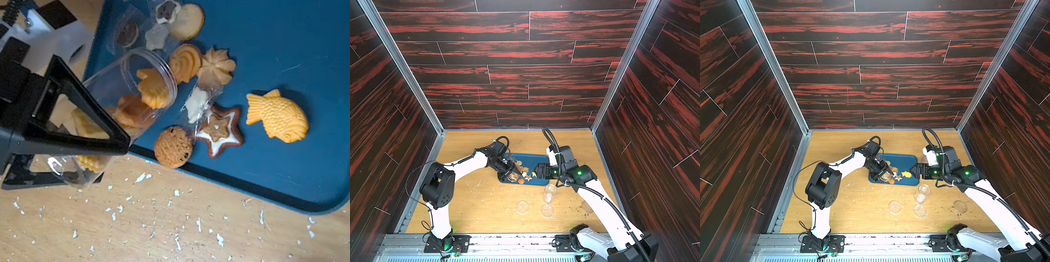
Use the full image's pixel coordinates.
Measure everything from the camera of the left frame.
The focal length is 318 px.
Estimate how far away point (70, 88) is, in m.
0.219
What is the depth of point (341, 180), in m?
0.271
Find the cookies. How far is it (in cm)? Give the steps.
Pixel: (277, 115)
Endpoints: (246, 98), (306, 133)
Size in the image = sqrt((306 - 246)**2 + (133 - 98)**2) = 69 px
Real size ~ 6.1 cm
Distance from the camera = focal length * real size / size in the image = 318 * 6.1 / 69 = 28.1 cm
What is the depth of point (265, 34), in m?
0.317
